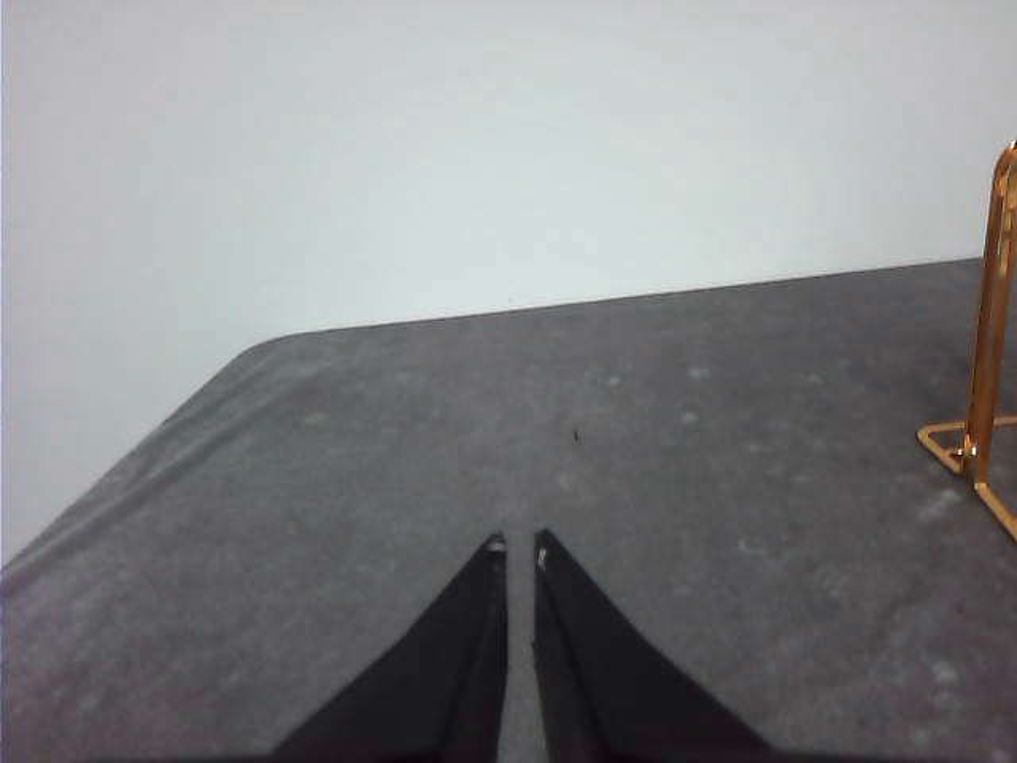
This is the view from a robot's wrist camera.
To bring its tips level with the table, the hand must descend 16.2 centimeters.
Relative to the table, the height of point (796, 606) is 0.0 centimeters.
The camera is 24.0 centimeters above the table.
